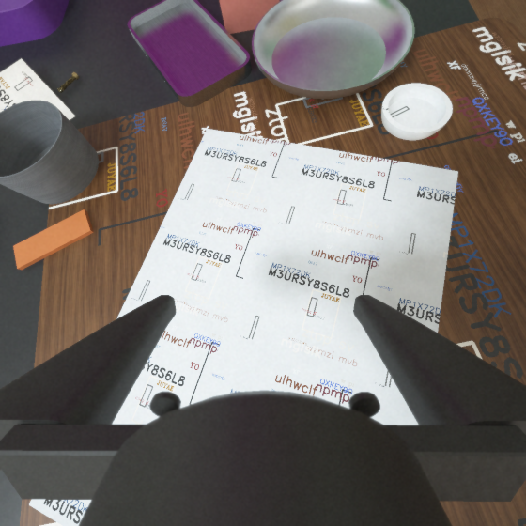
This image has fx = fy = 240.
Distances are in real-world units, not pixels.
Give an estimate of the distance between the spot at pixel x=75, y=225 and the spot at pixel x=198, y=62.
20.1 cm

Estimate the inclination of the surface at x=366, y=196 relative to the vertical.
90 deg

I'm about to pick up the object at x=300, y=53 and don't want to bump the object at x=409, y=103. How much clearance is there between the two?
1.1 cm

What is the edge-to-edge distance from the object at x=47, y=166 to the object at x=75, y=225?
2.1 cm

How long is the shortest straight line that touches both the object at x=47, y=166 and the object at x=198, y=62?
9.2 cm

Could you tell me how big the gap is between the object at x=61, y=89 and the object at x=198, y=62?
7.4 cm

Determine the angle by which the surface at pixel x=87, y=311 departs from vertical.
90 deg

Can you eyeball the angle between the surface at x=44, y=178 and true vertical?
3 deg

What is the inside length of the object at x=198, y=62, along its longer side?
14.8 cm

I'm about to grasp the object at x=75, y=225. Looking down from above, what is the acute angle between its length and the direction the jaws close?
28 deg

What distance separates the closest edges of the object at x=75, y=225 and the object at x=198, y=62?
13.4 cm

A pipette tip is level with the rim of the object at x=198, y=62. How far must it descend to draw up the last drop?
0.8 cm

